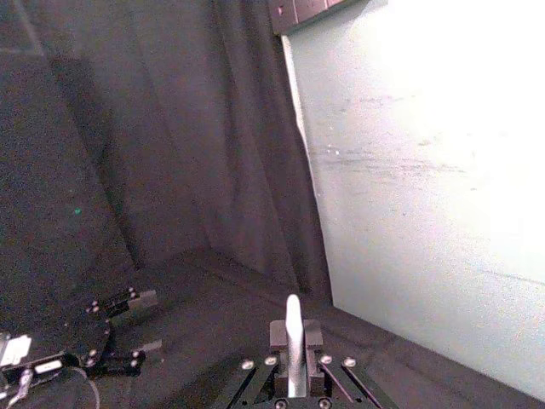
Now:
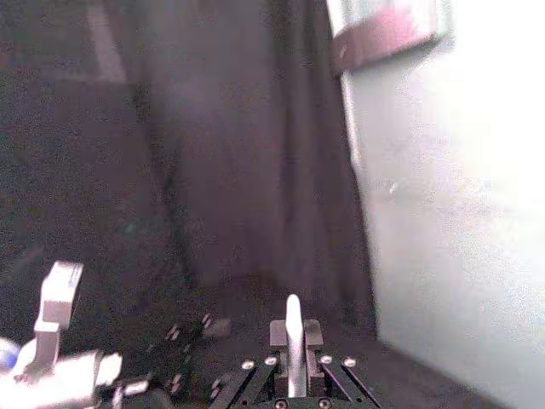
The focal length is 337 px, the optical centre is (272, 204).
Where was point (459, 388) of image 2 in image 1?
[394, 340]
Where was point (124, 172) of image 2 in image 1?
[50, 151]
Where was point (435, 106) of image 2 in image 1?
[371, 66]
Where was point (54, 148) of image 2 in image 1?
out of view
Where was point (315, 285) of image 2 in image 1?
[269, 257]
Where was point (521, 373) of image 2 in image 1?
[460, 321]
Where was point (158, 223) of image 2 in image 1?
[95, 204]
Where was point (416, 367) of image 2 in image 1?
[356, 325]
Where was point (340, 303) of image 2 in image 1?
[295, 273]
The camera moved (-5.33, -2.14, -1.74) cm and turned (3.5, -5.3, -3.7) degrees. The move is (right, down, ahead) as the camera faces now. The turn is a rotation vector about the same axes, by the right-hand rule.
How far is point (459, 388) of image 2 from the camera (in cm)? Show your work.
Match in image 1: (394, 340)
Lens distortion: small
Without the rotation = (394, 340) rotated by (-3.5, 5.3, 3.7) degrees = (424, 380)
Parallax in x = 424 - 459 = -35 px
Pixels from centre = 424 - 272 = 152 px
Depth = (focal length · move right - pixels from centre · move ahead) / parallax = (337 · (-5.33) - 152 · (-1.74)) / (-35) = (-1796.21 - (-264.48)) / (-35) = -1531.73 / (-35) = 43.8 cm
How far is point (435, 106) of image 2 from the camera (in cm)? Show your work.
Match in image 1: (371, 66)
Lens distortion: small
Without the rotation = (371, 66) rotated by (-3.5, 5.3, 3.7) degrees = (411, 93)
Parallax in x = 411 - 435 = -24 px
Pixels from centre = 411 - 272 = 139 px
Depth = (focal length · move right - pixels from centre · move ahead) / parallax = (337 · (-5.33) - 139 · (-1.74)) / (-24) = (-1796.21 - (-241.86)) / (-24) = -1554.35 / (-24) = 64.8 cm
